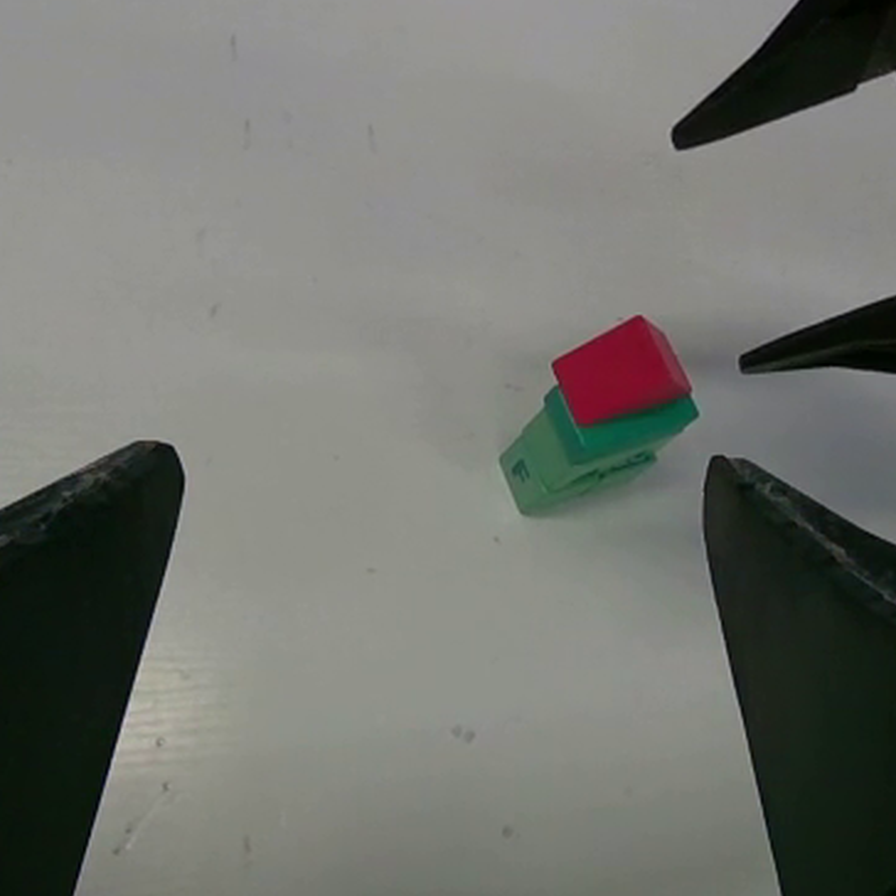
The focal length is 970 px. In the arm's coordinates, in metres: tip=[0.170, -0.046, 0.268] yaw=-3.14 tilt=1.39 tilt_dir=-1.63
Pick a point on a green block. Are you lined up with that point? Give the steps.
Green block: pixel (619, 439)
Going straight down, the gripper lands at: (231, 711)
Gap right in the image ≈ 0.131 m
Gap up in the image ≈ 0.102 m
Image right, in the arm's axes = (cos(yaw), sin(yaw)) = (cos(-3.14), sin(-3.14)) = (-1.000, -0.002)
Image up, in the arm's axes = (-sin(yaw), cos(yaw)) = (0.002, -1.000)
Move = gap right × image right + gap up × image up = 0.131 × (-1.000, -0.002) + 0.102 × (0.002, -1.000) = (-0.131, -0.102) m
New position = tip + move = (0.170, -0.046) + (-0.131, -0.102) = (0.039, -0.148) m
Distance to move = √((-0.131)² + (-0.102)²) = 0.166 m
Lined up (within 0.02 m)? 0.166 ≥ 0.02, so no
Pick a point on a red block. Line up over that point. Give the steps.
Red block: pixel (626, 372)
Going straight down, the gripper lands at: (231, 711)
Gap right in the image ≈ 0.123 m
Gap up in the image ≈ 0.119 m
Image right, in the arm's axes = (cos(yaw), sin(yaw)) = (cos(-3.14), sin(-3.14)) = (-1.000, -0.002)
Image up, in the arm's axes = (-sin(yaw), cos(yaw)) = (0.002, -1.000)
Move = gap right × image right + gap up × image up = 0.123 × (-1.000, -0.002) + 0.119 × (0.002, -1.000) = (-0.123, -0.119) m
New position = tip + move = (0.170, -0.046) + (-0.123, -0.119) = (0.047, -0.165) m
Distance to move = √((-0.123)² + (-0.119)²) = 0.171 m
Lined up before the move (within 0.02 m)? 0.171 ≥ 0.02, so no
